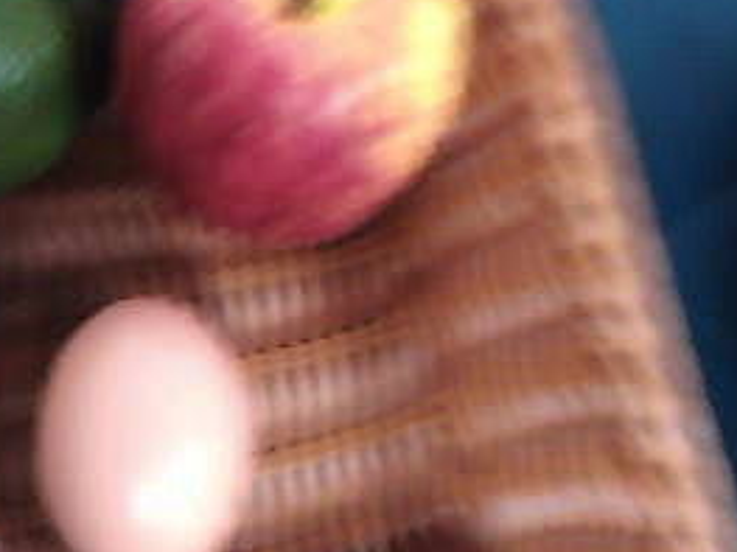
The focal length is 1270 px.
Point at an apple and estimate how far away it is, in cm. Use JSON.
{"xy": [295, 29], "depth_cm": 23.5}
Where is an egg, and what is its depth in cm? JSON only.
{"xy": [147, 416], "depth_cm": 24.9}
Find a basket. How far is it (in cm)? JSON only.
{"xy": [488, 438], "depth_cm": 28.6}
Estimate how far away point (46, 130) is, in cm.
26.3
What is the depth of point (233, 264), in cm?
29.8
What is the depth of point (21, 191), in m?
0.292
